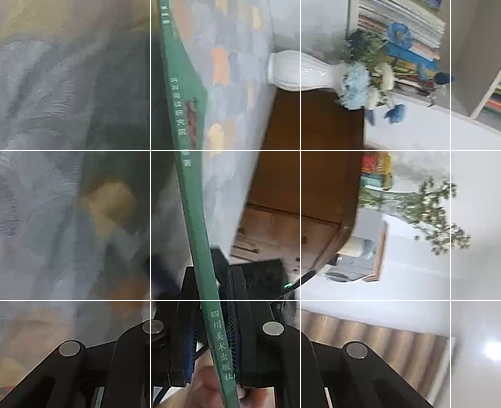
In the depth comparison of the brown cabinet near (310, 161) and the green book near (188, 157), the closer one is the green book.
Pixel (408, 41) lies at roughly 435 mm from the camera.
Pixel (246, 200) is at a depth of 588 mm.
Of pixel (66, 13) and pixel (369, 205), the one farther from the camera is pixel (369, 205).
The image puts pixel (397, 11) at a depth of 412 mm.
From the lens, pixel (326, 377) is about 67 mm away.
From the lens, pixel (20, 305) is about 102 mm away.
